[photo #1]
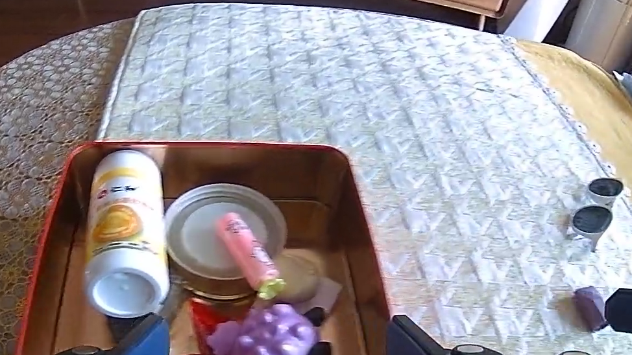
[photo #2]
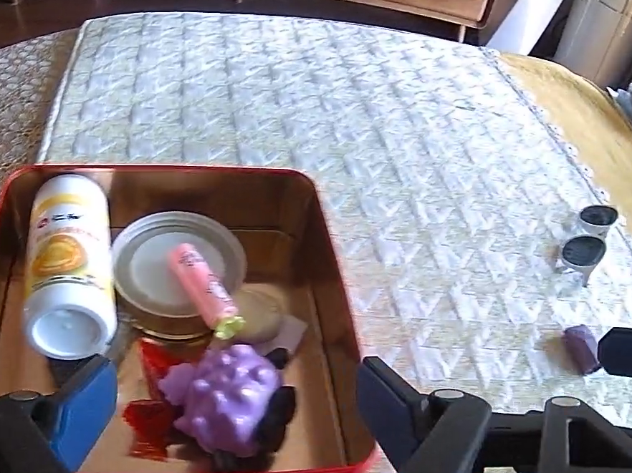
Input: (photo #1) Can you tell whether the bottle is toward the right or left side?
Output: left
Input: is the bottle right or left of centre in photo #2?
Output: left
